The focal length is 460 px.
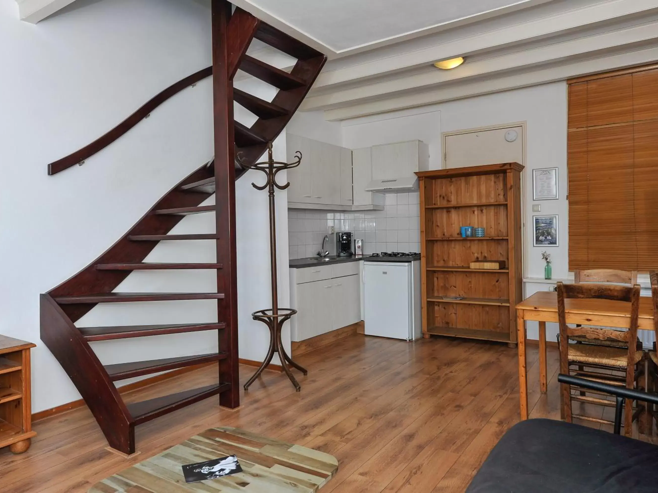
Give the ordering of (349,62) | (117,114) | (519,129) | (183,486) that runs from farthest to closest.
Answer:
(519,129), (349,62), (117,114), (183,486)

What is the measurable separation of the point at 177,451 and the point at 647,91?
5.12 m

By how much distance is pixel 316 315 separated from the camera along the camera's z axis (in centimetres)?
488

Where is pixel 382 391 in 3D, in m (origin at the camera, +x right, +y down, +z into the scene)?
(0.41, 1.13, 3.60)

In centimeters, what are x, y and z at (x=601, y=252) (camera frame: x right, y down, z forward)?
(277, 6, 477)

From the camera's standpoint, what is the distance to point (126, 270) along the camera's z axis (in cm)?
355

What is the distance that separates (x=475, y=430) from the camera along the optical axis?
2.85 metres

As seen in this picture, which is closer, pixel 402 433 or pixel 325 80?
pixel 402 433

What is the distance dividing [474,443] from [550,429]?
100 cm

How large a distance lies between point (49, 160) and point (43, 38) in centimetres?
85

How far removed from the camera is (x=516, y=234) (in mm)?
5009

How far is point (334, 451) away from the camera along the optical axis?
8.54 ft

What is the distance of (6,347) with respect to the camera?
2.51m

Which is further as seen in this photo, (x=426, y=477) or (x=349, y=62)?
(x=349, y=62)

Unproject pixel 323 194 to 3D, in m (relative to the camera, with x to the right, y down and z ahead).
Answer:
(-0.07, -0.61, 5.44)

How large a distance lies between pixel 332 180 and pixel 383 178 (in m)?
0.64

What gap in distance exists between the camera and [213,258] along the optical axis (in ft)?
14.5

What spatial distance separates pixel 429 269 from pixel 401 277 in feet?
1.30

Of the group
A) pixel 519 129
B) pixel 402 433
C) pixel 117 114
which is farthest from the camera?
pixel 519 129

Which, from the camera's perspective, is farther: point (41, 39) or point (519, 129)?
point (519, 129)

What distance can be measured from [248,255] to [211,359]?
1.39 metres

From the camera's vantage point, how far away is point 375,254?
19.5ft

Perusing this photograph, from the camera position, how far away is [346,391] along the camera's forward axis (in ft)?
11.8
